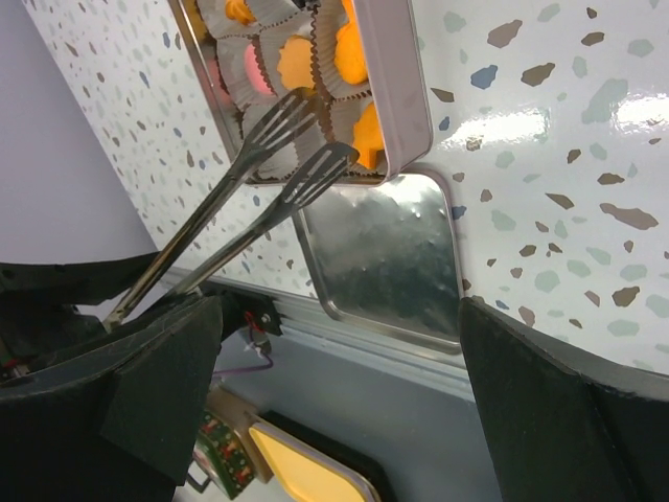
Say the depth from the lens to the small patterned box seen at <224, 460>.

84.7 cm

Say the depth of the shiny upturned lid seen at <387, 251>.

39.4 cm

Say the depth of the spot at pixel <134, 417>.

8.8 cm

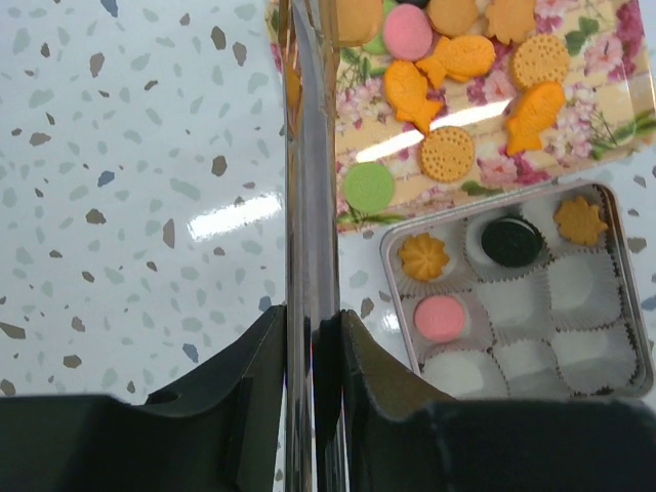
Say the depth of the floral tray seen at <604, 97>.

34.1 cm

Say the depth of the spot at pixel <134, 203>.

37.5 cm

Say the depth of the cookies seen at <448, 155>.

34.1 cm

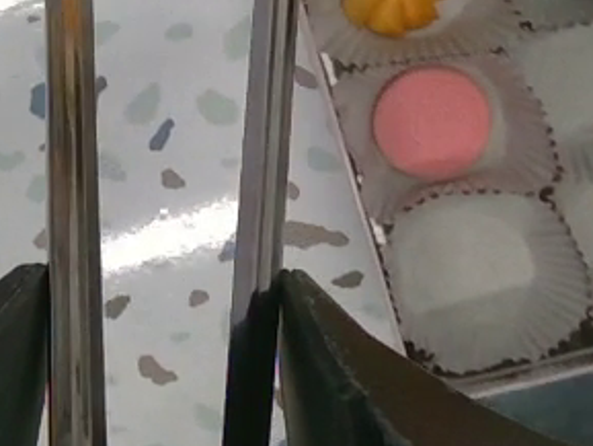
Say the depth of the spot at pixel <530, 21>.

28.1 cm

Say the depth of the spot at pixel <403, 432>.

7.9 cm

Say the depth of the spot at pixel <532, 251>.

33.3 cm

